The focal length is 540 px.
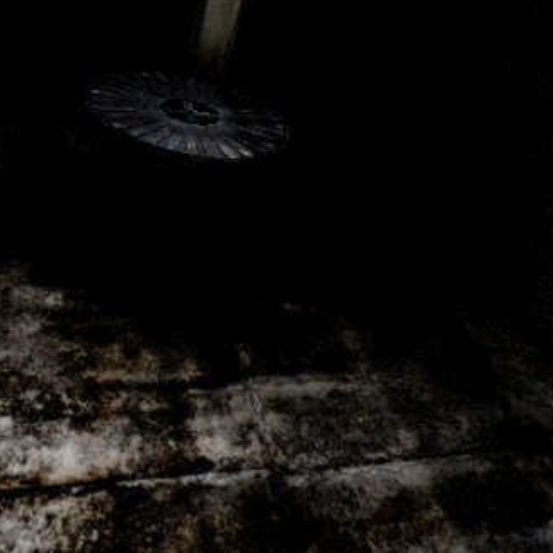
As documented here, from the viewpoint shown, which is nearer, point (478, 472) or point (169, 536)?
point (169, 536)

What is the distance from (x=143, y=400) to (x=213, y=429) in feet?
2.11

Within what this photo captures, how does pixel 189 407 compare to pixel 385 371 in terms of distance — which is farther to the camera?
pixel 385 371

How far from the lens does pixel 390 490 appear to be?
484 cm

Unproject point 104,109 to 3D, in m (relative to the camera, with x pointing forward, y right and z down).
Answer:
(4.84, -1.63, -1.58)

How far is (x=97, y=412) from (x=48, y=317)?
1.16 m

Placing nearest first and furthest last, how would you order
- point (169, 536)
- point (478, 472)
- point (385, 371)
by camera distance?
point (169, 536) < point (478, 472) < point (385, 371)

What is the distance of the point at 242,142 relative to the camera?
16.8ft

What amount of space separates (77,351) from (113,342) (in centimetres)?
34

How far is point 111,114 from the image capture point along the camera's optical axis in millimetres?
4804

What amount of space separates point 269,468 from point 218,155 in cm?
267

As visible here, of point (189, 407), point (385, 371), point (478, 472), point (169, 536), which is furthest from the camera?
point (385, 371)

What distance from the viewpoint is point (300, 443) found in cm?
492

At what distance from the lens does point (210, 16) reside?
19.3 feet

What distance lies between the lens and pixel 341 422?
522 cm

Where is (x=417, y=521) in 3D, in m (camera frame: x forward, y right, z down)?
(4.71, 1.09, 1.90)

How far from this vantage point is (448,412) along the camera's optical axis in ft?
18.8

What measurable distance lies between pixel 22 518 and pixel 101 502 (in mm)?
518

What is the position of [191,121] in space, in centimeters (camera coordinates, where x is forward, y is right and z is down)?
(522, -86, -156)

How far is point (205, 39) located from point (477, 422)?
16.5 ft

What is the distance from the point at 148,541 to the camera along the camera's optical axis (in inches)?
155

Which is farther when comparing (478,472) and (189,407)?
(478,472)

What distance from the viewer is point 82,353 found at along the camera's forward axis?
16.2 feet
